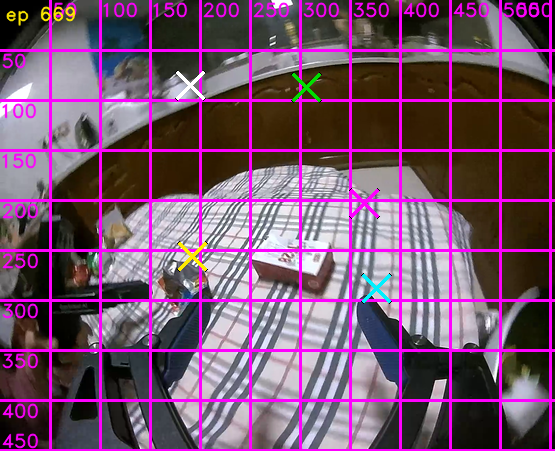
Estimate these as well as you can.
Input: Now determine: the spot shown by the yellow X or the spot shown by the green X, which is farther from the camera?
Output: The spot shown by the green X.
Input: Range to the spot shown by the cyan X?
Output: 20.3 cm.
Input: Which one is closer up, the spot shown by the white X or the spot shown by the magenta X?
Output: The spot shown by the magenta X.
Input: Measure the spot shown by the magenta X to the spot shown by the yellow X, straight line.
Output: 28.2 cm.
